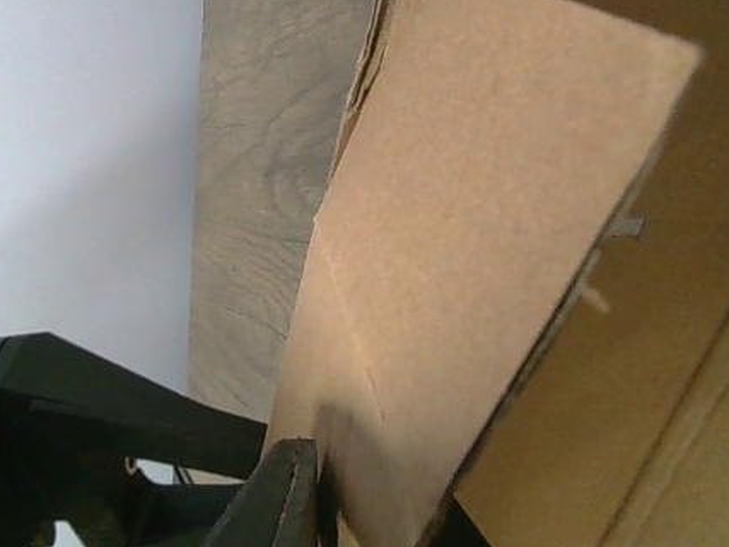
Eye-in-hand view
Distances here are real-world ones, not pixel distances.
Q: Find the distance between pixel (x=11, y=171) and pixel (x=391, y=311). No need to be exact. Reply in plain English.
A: ~63 centimetres
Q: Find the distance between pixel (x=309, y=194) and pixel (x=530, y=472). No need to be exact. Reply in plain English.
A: ~24 centimetres
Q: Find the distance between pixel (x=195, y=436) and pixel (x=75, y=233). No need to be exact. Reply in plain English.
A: ~56 centimetres
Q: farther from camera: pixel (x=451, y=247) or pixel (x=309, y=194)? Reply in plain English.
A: It would be pixel (x=309, y=194).
